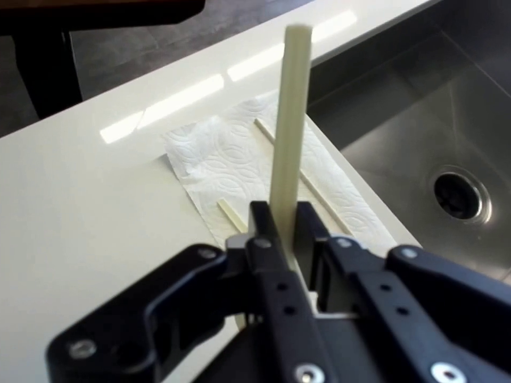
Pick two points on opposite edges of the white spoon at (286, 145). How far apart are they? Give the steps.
Real size ≈ 1.1 cm
Edges: (273, 145), (301, 147)
Apparent size = sqrt((301 - 273)^2 + (147 - 145)^2) = 28 px
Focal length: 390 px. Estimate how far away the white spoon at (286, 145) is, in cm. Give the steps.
Depth = focal length * real size / apparent size = 390 * 1.1 / 28 = 15.3 cm
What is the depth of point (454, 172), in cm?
71.9
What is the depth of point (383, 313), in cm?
8.8
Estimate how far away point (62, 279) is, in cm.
36.3
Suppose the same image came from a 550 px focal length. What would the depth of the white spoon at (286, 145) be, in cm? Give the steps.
Depth = focal length * real size / apparent size = 550 * 1.1 / 28 = 21.6 cm
